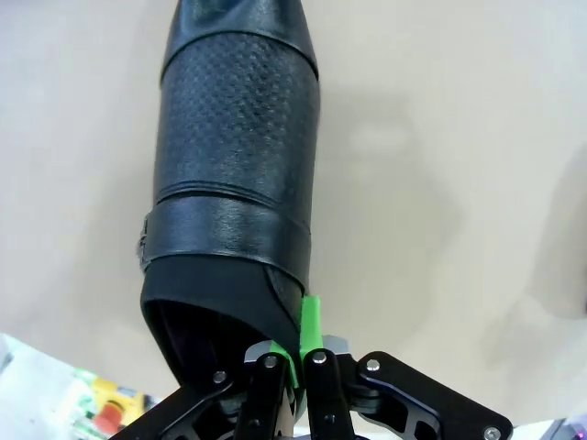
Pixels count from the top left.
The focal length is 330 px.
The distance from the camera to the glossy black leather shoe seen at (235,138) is 122 mm.
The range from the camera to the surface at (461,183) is 202 mm.
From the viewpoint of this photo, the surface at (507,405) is 264 mm away.
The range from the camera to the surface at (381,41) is 177 mm.
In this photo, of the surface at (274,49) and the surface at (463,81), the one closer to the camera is the surface at (274,49).
